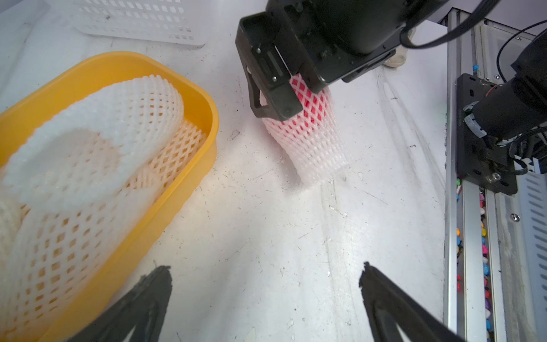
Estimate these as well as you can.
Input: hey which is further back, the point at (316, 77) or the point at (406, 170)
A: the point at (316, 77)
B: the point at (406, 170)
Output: B
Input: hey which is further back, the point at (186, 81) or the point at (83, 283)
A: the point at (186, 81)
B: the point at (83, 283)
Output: A
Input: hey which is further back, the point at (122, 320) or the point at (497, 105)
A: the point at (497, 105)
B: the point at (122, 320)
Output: A
